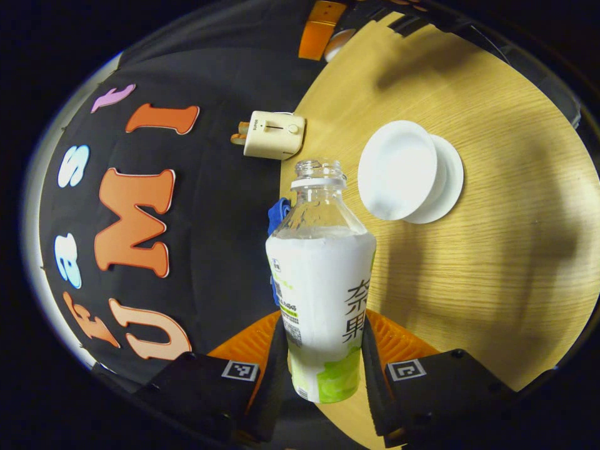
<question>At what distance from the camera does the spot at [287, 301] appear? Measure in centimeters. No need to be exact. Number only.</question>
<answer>10</answer>
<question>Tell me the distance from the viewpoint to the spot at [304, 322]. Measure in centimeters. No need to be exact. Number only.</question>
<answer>9</answer>
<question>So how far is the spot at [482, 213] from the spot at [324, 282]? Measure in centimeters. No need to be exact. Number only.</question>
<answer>16</answer>
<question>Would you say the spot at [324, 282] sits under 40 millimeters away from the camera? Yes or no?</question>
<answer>no</answer>
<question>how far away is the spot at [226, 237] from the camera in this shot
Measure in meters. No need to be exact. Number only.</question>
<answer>0.64</answer>
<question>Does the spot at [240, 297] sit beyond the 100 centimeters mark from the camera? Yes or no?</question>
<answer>no</answer>
